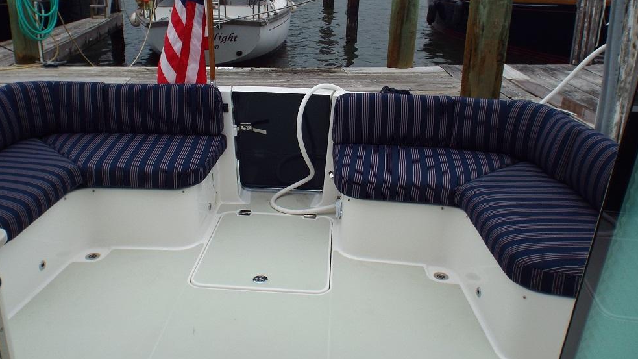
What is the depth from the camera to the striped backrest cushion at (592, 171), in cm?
233.0
